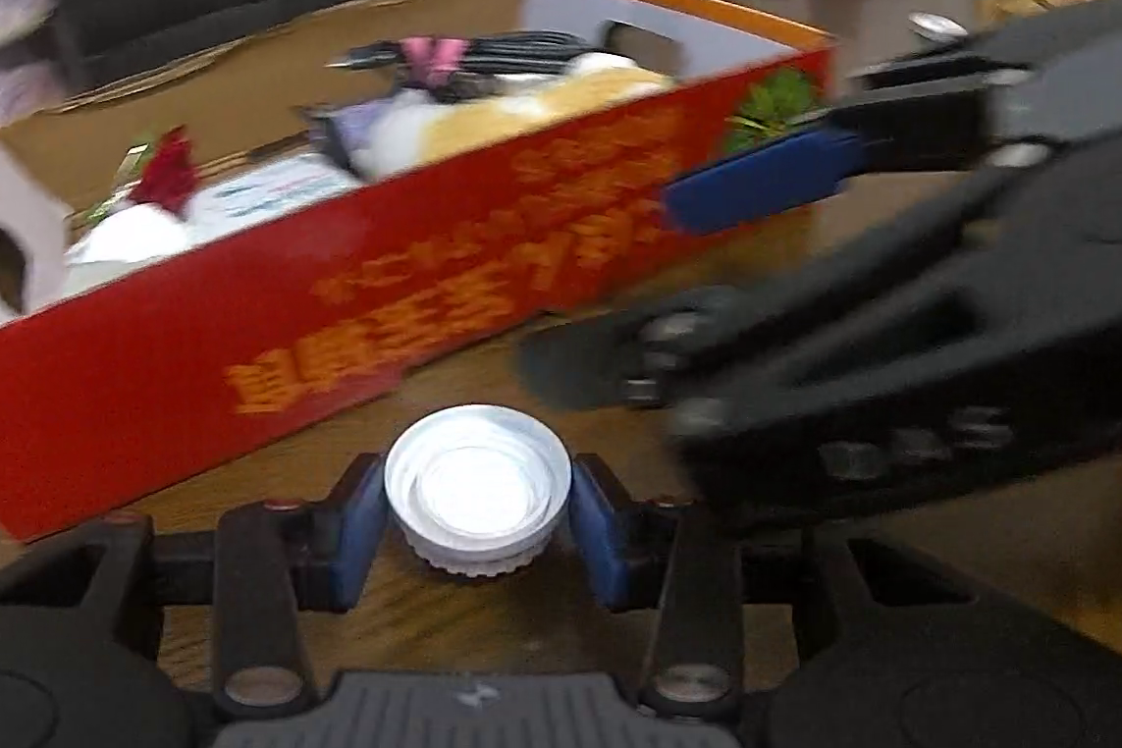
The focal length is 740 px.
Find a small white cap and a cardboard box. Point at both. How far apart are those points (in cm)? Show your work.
Small white cap: at (473, 477), depth ≈ 14.7 cm
Cardboard box: at (75, 406), depth ≈ 17.0 cm
Gap across the image ≈ 10.5 cm
Depth gap = 17.0 − 14.7 = 2.3 cm
Total distance = √(gap across the image² + depth gap²) = √(10.5² + 2.3²) = 10.7 cm
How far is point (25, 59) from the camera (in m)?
0.447
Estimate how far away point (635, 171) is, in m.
0.223
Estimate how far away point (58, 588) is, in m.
0.078
